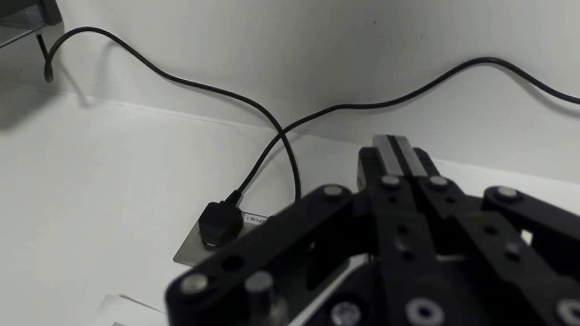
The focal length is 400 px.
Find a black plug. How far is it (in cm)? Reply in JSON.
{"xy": [220, 221], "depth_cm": 45.9}
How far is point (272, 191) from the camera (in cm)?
52.8
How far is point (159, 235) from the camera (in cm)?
47.1
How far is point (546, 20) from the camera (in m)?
0.434
